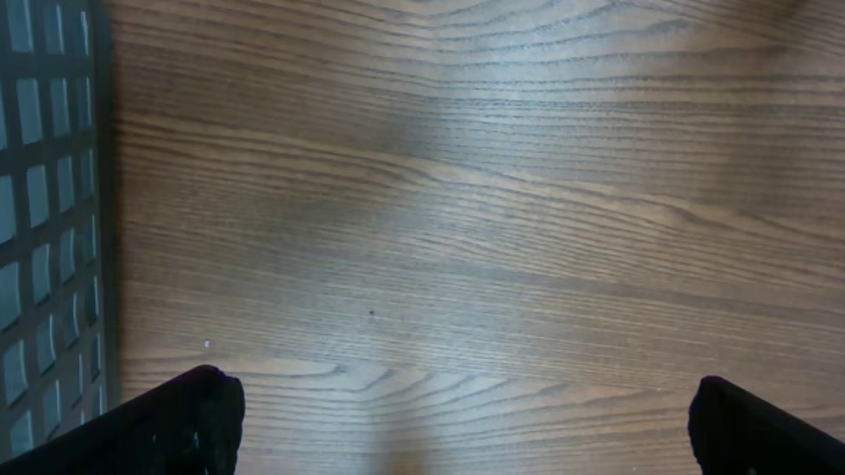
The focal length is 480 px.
how far in front of the tool tip is the dark grid basket at (53,187), along the approach
Options: 9 centimeters | 13 centimeters
13 centimeters
Which way, and how far, should the hand shift sideways to be centered on the dark grid basket at (53,187)?
Options: right 19 centimeters | left 19 centimeters
left 19 centimeters
